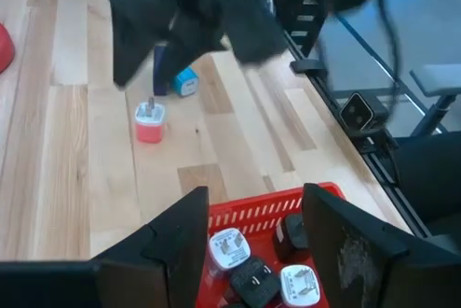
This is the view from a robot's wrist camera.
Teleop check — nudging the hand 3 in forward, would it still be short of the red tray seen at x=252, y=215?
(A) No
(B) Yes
B
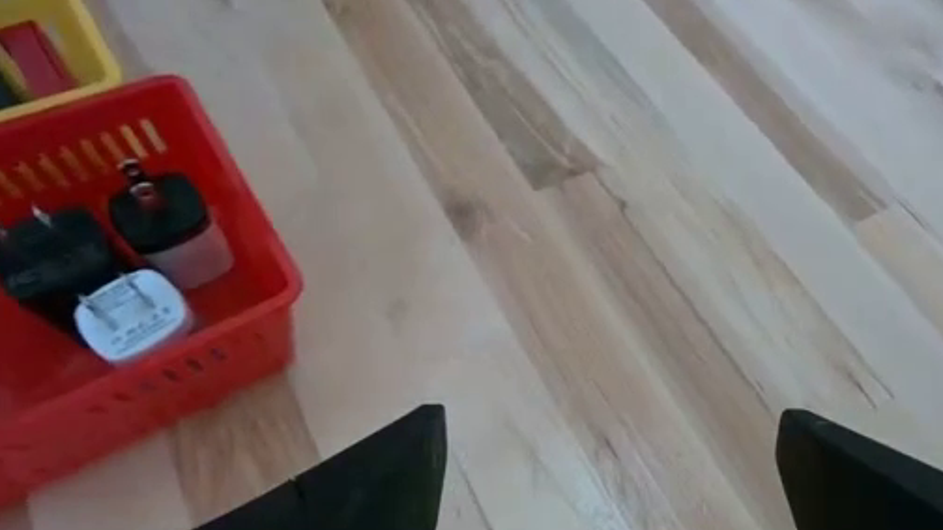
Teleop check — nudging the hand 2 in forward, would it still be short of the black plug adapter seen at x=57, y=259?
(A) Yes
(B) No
A
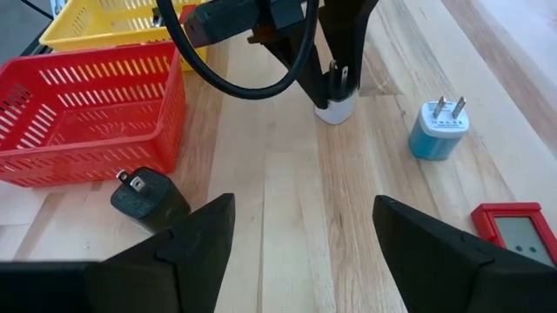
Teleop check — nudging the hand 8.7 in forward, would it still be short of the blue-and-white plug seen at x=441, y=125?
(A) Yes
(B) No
B
